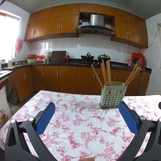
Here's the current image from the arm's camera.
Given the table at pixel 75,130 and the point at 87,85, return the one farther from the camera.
the point at 87,85
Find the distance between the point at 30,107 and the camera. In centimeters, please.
34.6cm
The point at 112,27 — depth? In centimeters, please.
156.5cm
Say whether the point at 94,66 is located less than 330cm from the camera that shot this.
yes
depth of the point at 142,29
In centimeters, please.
124.3cm
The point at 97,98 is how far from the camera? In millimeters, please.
503mm
